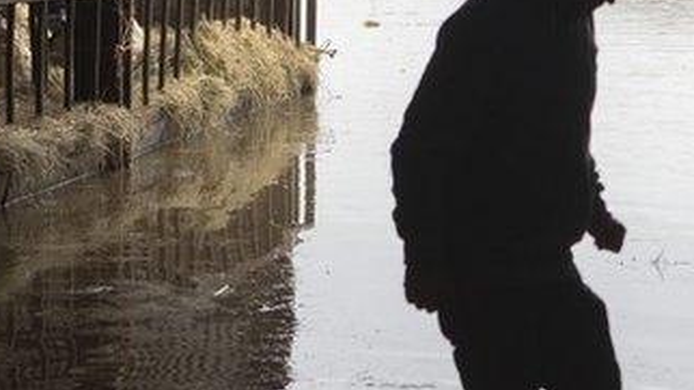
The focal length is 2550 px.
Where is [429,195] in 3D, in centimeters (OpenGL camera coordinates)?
(21, 0, -649)

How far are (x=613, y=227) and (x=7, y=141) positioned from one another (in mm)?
6662

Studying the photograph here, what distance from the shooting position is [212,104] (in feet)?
56.2

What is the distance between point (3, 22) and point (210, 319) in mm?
7952

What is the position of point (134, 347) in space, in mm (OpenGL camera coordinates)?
(-796, -574, -9546)

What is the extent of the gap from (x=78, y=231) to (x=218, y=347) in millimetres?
3081

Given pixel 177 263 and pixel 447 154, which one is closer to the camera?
pixel 447 154

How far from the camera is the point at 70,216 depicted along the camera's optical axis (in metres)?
13.0

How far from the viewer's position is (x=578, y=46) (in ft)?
21.9

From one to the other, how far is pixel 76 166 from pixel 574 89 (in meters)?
7.98

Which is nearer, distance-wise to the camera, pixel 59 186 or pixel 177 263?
pixel 177 263

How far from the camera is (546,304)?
667 centimetres

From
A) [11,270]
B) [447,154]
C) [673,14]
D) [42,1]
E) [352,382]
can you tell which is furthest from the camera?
[673,14]

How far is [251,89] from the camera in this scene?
723 inches

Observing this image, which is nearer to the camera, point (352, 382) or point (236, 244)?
point (352, 382)

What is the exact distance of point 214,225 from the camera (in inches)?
507

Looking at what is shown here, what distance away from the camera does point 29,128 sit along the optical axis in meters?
13.8

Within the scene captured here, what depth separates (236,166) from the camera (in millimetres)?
15434

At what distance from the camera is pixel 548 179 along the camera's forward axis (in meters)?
6.66

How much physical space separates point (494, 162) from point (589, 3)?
47 centimetres

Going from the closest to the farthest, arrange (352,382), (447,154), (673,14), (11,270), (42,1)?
(447,154) → (352,382) → (11,270) → (42,1) → (673,14)

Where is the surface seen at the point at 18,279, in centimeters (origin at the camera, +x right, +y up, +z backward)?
(-144, -37, -1111)

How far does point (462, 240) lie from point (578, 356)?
0.44 m
